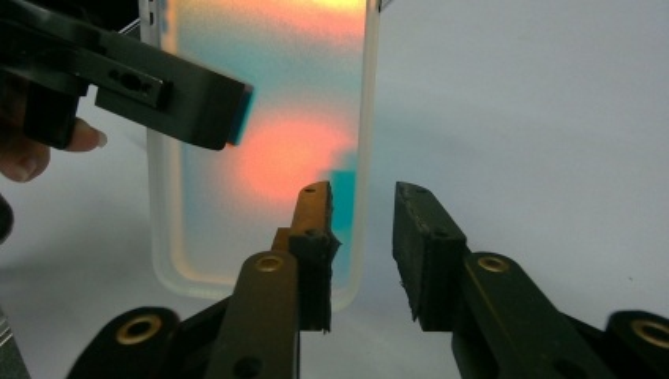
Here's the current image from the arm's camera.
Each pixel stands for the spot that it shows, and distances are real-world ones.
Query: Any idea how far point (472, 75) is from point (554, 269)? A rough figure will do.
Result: 14 centimetres.
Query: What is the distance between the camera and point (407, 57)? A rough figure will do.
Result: 26 centimetres.
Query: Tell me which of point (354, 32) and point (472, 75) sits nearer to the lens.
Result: Point (354, 32).
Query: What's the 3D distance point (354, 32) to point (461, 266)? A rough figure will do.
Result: 8 centimetres.
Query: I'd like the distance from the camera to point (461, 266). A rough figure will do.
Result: 7 centimetres.
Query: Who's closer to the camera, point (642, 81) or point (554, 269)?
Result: Point (554, 269).
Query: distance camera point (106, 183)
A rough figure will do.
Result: 27 centimetres.
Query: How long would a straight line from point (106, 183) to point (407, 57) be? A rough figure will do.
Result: 26 centimetres.
